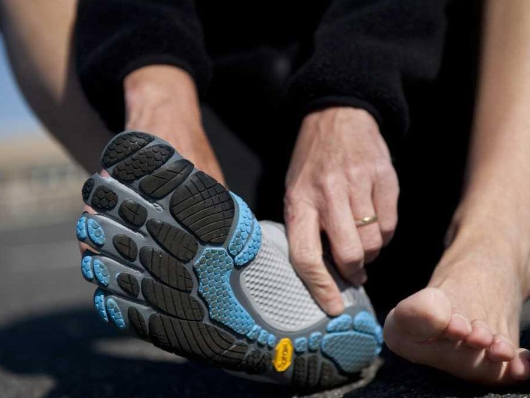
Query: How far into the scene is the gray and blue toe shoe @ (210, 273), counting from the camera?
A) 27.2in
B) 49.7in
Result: A
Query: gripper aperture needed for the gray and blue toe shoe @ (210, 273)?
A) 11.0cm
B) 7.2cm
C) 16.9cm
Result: A
